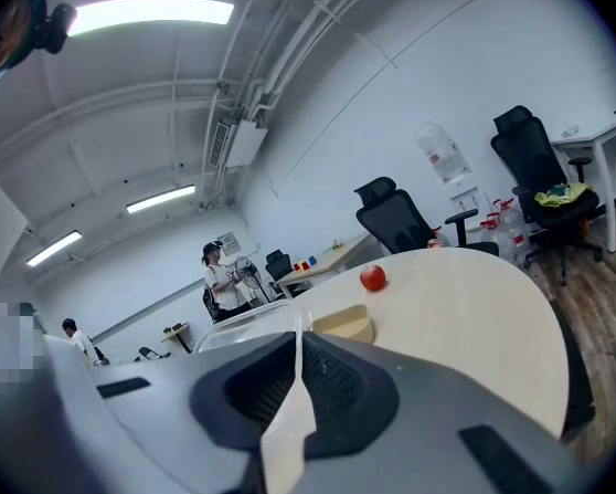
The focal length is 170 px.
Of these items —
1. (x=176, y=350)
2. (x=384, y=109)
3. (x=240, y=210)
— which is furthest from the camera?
(x=240, y=210)

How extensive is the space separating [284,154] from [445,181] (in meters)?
2.37

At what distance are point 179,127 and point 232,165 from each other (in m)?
1.11

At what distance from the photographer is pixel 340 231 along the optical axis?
8.041 feet

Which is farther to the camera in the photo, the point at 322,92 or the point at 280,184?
the point at 280,184

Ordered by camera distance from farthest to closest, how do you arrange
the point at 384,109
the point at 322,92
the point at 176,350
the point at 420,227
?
1. the point at 176,350
2. the point at 322,92
3. the point at 384,109
4. the point at 420,227

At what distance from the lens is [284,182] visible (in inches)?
113.64

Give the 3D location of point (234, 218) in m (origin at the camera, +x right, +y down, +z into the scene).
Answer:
(-2.059, -0.813, 4.407)

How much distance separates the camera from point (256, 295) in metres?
4.12

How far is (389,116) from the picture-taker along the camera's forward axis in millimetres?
1405

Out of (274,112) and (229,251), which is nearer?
(274,112)

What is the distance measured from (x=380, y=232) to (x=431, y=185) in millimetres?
966

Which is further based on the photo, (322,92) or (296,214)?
(296,214)

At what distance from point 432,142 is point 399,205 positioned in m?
0.68

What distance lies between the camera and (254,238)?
177.50 inches

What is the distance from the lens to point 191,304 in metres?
3.31

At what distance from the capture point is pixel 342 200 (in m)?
2.23

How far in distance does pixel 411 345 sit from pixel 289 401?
0.824 feet

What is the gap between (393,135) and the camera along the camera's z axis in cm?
146.9

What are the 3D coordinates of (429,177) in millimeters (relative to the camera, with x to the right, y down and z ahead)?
(1217, -685, 1404)

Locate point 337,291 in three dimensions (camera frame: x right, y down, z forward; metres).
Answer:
(0.131, 0.196, 0.727)

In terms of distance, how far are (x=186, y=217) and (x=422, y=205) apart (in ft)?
16.03

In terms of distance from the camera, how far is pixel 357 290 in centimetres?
61.9
